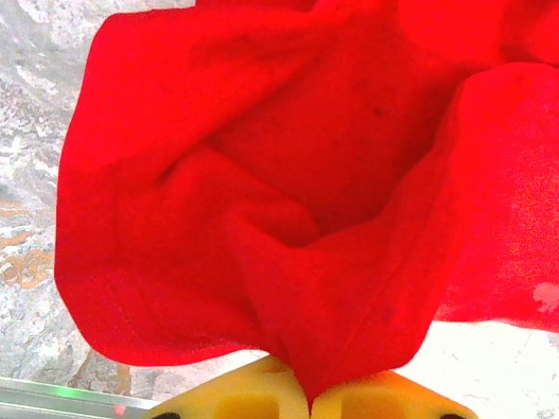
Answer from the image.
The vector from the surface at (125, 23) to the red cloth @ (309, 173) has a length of 87 millimeters.
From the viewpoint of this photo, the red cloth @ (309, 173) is 171 millimeters away.
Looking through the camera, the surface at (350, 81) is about 167 millimeters away.
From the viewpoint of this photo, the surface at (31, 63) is 167 millimeters away.
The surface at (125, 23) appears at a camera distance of 151 millimeters.
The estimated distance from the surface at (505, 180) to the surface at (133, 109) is 153 millimeters.
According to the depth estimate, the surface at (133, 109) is 152 millimeters from the camera.
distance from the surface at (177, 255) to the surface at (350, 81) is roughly 96 millimeters
